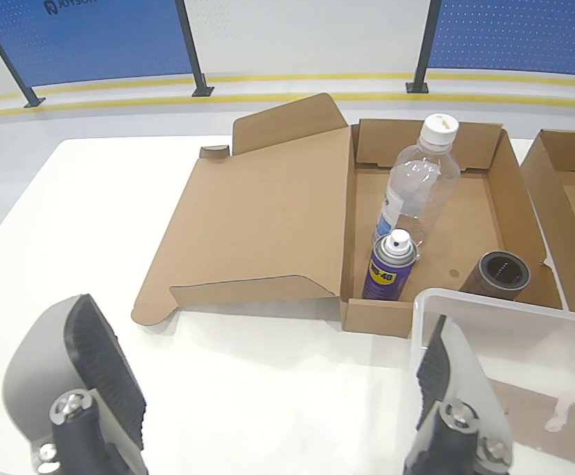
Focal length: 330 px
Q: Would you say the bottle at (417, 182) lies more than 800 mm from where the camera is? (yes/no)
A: No.
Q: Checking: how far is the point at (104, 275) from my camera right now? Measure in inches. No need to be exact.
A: It's about 18 in away.
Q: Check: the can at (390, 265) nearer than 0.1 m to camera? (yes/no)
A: No.
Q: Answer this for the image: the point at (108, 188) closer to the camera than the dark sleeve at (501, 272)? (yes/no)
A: No.
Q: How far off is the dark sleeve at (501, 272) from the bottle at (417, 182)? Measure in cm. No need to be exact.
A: Best guess: 14 cm.
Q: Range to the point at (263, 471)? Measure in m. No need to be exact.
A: I'd estimate 0.29 m.
